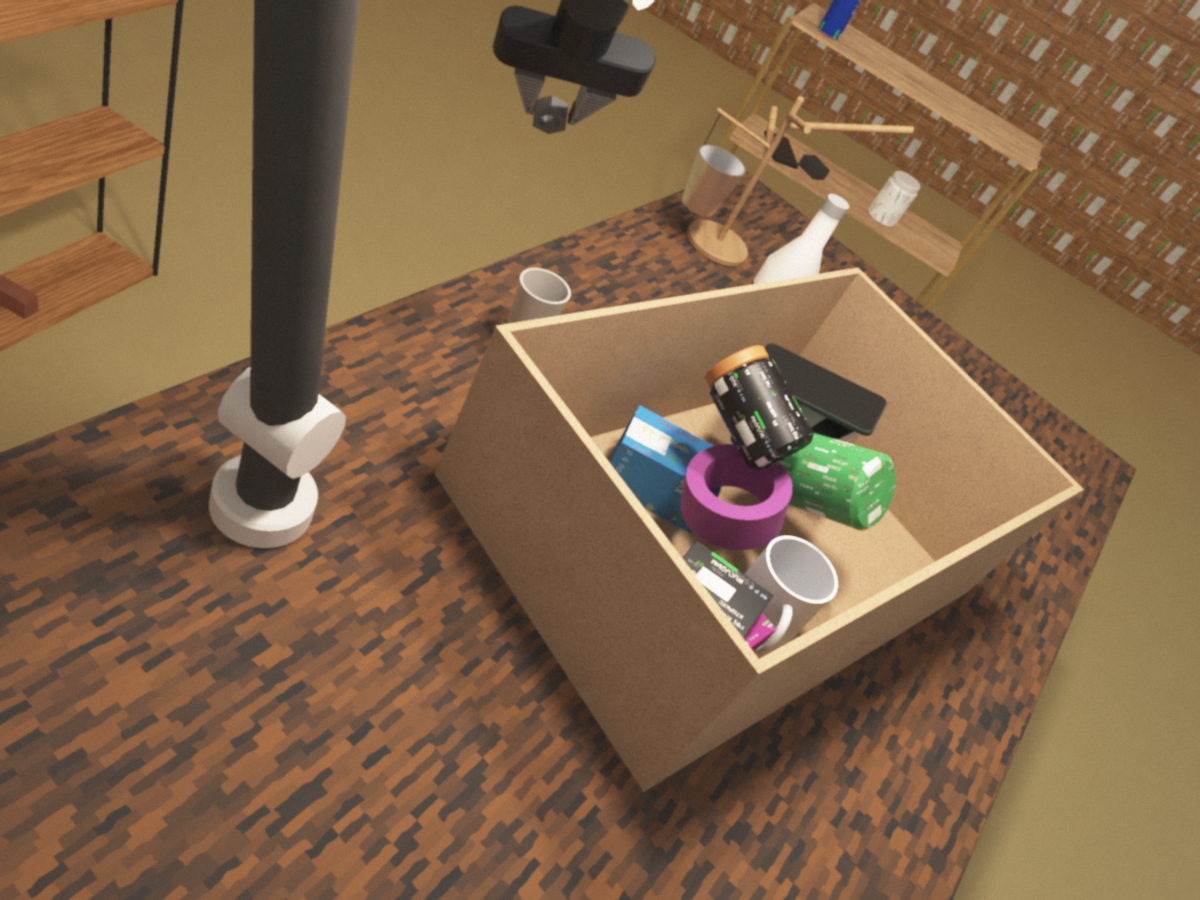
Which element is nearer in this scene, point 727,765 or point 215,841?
point 215,841

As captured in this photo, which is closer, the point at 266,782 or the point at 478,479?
the point at 266,782

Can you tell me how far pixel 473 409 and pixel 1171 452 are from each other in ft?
10.696

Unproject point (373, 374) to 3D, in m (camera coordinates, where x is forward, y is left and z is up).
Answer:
(1.117, 0.264, 0.088)

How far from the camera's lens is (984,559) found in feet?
3.535

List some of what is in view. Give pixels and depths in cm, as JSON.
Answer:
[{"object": "box", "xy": [657, 463], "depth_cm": 108.9}, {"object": "cup", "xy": [711, 180], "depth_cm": 148.5}]

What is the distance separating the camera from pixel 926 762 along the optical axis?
41.22 inches

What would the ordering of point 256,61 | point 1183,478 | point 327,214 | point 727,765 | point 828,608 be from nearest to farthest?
1. point 256,61
2. point 327,214
3. point 727,765
4. point 828,608
5. point 1183,478

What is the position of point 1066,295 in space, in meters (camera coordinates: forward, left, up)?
(4.012, -1.952, 0.647)

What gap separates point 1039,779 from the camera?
2.089 m

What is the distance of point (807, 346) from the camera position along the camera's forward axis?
4.478ft

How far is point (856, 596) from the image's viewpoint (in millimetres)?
1178

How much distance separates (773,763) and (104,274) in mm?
1727

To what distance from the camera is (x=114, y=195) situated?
86.29 inches

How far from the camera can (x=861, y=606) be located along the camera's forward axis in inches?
33.14

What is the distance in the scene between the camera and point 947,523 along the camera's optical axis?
125.9 centimetres

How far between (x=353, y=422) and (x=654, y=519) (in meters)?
0.362

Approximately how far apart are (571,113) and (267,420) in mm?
404
